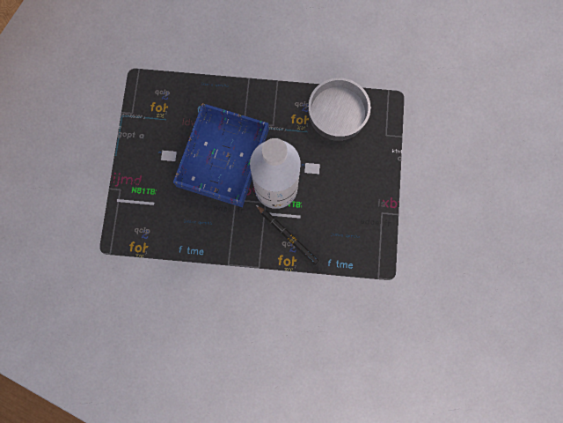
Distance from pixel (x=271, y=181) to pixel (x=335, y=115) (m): 0.214
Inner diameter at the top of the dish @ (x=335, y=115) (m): 0.086
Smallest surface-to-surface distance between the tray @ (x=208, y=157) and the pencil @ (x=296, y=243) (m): 0.019
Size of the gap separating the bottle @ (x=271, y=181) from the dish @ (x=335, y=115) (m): 0.073
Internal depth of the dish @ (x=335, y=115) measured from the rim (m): 0.021
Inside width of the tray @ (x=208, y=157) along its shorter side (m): 0.097
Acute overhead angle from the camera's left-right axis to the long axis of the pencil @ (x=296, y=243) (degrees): 44
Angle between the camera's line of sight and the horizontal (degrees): 78
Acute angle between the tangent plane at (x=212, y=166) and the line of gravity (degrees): 90
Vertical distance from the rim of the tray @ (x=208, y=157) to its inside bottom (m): 0.024
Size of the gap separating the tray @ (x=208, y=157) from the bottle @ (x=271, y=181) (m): 0.007
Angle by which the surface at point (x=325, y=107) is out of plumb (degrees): 90
